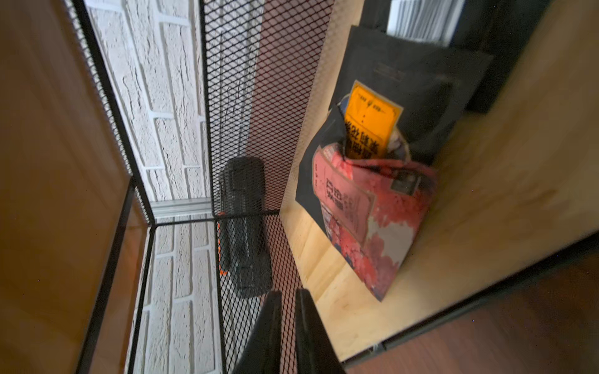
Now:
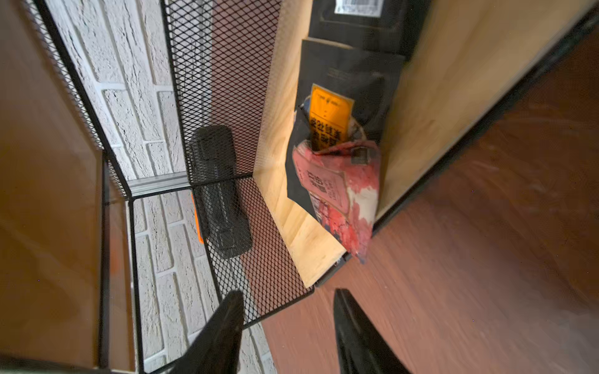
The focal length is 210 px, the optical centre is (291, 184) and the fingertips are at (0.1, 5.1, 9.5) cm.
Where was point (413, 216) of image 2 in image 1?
[502, 322]
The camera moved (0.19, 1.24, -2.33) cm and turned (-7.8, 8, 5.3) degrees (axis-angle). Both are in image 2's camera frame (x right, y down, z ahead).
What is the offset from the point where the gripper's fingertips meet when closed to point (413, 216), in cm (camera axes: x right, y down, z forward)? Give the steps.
Same point in image 1: (502, 322)
Lens distortion: small, but non-square pixels can throw off triangulation
Depth by eye ≈ 11.6 cm
Right of the camera = (x - centre x) · depth / focal length = (413 - 291) · 11.6 / 210 = 6.7 cm
Down from the camera = (y - centre y) · depth / focal length = (216 - 184) · 11.6 / 210 = 1.8 cm
Offset = (right, down, depth) - fingertips = (6.7, 1.8, 11.6) - (0.1, 5.1, 9.5) = (6.6, -3.3, 2.1) cm
Between the fingers? no
